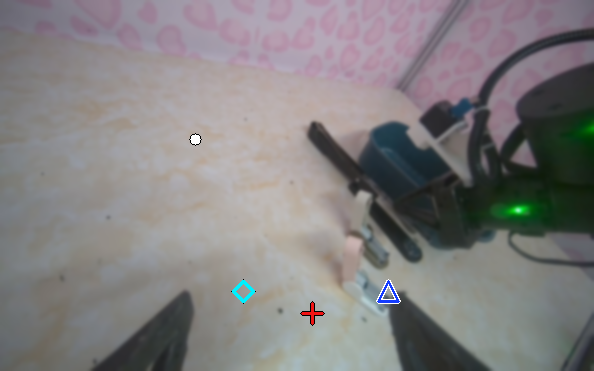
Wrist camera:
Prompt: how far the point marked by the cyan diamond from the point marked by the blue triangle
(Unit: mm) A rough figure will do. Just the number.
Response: 192

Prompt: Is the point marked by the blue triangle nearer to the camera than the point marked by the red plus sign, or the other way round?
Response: point marked by the red plus sign

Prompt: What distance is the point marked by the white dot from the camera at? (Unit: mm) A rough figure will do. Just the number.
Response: 328

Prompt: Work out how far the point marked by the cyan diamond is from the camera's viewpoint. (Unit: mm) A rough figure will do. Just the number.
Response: 224

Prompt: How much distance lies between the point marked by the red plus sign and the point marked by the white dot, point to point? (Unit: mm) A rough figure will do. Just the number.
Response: 283

